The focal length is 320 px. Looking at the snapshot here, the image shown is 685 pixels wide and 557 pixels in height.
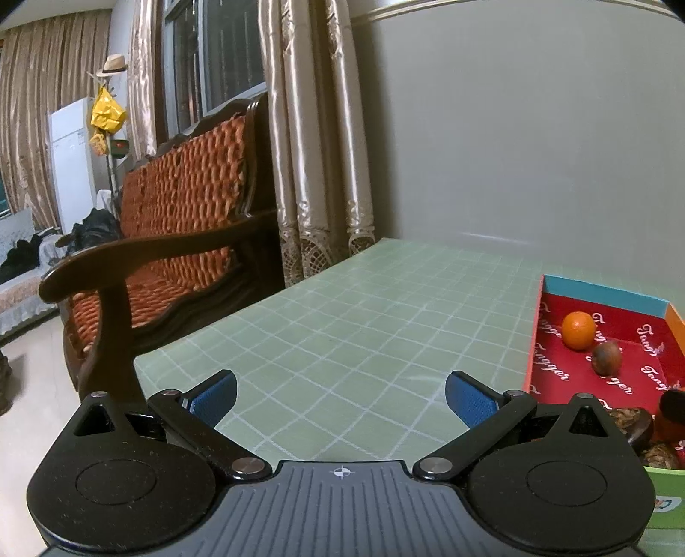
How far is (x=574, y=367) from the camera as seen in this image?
9.01 inches

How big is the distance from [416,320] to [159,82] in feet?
6.552

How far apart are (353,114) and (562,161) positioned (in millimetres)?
422

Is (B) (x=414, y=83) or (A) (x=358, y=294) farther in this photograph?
(B) (x=414, y=83)

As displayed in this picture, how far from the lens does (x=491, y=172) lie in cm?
52.8

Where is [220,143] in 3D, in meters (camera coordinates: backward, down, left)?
(-0.795, -0.433, 0.346)

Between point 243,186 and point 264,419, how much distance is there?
0.666 meters

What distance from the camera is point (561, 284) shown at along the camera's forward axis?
0.916 feet

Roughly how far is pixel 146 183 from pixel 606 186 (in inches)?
66.72

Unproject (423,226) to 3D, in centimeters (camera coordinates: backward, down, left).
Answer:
(-66.7, -14.9, -17.7)

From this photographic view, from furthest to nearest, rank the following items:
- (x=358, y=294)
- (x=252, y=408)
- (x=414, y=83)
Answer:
(x=414, y=83) → (x=358, y=294) → (x=252, y=408)

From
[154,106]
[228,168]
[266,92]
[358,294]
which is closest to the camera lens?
[358,294]

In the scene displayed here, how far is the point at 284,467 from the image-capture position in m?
0.061

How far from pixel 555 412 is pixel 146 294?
1080mm

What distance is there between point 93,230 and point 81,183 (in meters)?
0.994

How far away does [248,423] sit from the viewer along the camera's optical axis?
21.8 cm

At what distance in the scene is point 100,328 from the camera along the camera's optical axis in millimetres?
494

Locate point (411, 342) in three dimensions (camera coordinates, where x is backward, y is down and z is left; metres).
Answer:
(-0.306, 0.045, -0.068)

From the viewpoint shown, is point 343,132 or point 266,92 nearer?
point 343,132

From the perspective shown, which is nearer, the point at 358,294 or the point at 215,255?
the point at 358,294

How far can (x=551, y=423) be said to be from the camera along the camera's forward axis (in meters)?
0.076

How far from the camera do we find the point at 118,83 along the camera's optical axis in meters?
1.482

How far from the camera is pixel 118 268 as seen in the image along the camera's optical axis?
479 mm
